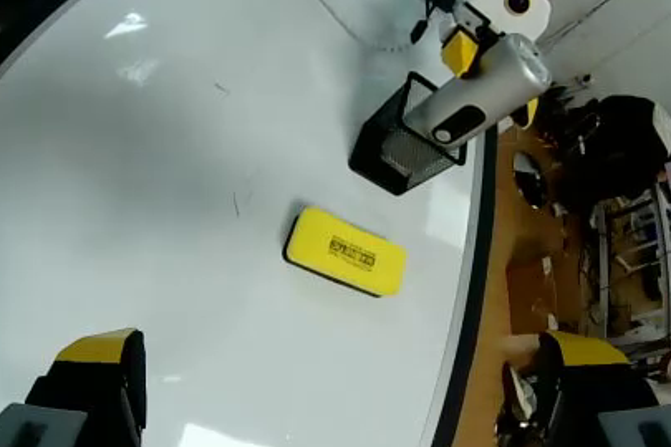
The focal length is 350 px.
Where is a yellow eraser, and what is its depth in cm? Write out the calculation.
Position in the image: (327, 245)
Opposite edges: (336, 281), (359, 229)
Size in pixels = sqrt((359 - 336)^2 + (281 - 229)^2) = 57 px
True size: about 5.1 cm
Distance = focal length * true size / size in pixels = 350 * 5.1 / 57 = 31.3 cm
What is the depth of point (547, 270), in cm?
134.4
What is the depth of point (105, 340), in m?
0.072
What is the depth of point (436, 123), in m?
0.279
